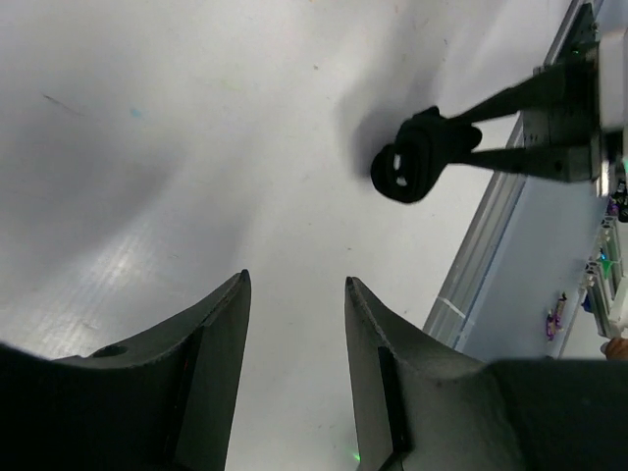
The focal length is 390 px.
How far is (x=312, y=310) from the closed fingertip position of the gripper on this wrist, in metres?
0.163

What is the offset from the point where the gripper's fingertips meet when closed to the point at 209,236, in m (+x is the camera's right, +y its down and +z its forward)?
(-0.058, -0.018, 0.088)

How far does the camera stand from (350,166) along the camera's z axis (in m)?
0.308

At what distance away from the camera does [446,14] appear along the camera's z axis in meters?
0.357

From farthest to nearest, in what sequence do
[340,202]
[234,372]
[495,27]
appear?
[495,27] → [340,202] → [234,372]

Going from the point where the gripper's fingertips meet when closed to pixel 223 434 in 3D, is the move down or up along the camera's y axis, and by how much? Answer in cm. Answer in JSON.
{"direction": "down", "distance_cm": 3.8}

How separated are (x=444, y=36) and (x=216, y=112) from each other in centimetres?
25.5

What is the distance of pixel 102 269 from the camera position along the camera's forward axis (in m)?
0.200

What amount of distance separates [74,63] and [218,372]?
0.536ft

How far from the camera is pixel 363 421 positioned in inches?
3.64

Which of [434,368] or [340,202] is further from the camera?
[340,202]

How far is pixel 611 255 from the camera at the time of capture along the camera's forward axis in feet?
3.052

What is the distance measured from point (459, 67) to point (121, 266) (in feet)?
1.191

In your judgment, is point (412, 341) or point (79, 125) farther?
point (79, 125)

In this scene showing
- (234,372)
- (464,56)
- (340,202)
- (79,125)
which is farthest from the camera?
(464,56)

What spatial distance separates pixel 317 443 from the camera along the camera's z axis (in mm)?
340

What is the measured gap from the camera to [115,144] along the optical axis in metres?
0.193

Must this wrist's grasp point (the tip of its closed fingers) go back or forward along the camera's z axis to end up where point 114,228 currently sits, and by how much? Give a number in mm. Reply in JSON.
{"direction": "forward", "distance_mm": 51}

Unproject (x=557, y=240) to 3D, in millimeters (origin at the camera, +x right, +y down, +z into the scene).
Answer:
(439, 5, 681)

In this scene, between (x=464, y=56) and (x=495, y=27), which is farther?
(x=495, y=27)

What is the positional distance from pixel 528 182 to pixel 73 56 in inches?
21.97

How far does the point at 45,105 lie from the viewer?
17.2 centimetres

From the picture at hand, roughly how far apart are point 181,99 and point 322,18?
12.2 centimetres

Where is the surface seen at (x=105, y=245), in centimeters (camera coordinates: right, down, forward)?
(-10.8, 0.4, 19.8)

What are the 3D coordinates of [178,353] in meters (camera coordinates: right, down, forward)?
(-0.026, 0.022, 0.074)

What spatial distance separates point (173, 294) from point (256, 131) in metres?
0.114

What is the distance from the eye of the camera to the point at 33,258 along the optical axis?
179 millimetres
